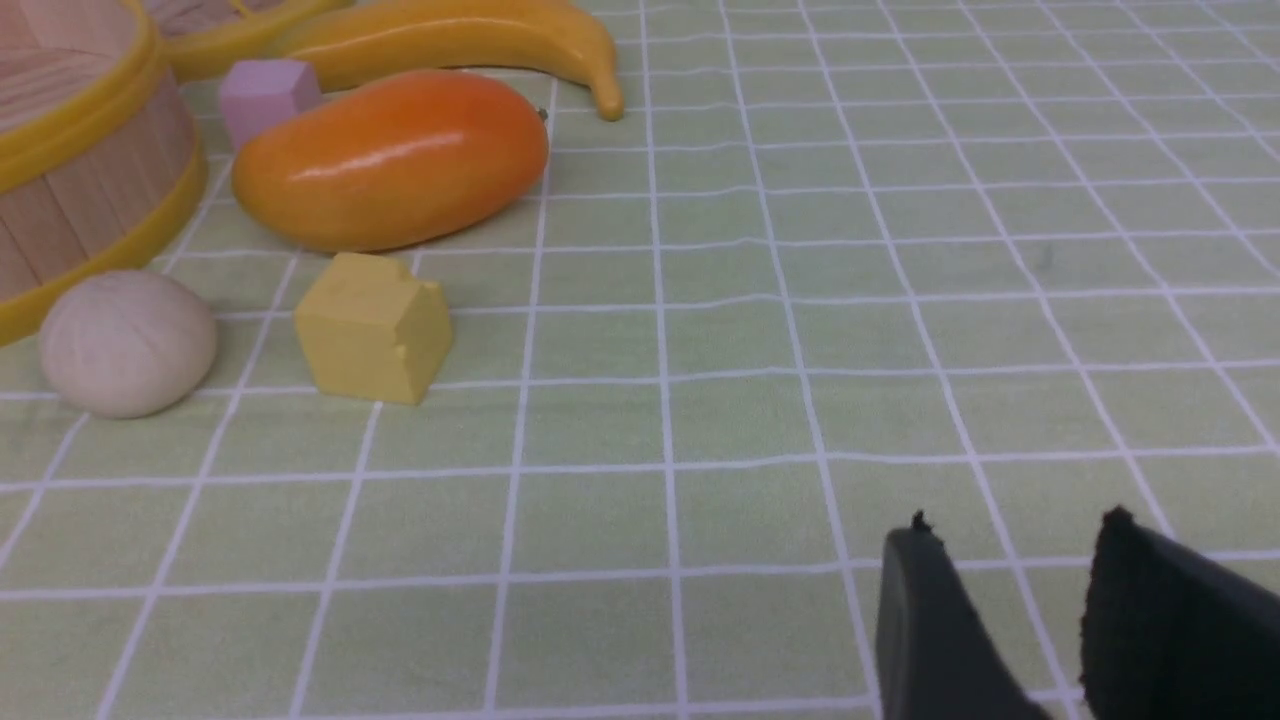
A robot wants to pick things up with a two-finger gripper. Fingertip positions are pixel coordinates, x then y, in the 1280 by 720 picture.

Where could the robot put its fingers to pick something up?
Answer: [[23, 421], [233, 299]]

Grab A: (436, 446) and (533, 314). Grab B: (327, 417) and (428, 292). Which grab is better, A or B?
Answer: B

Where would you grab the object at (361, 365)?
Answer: [[287, 327], [489, 370]]

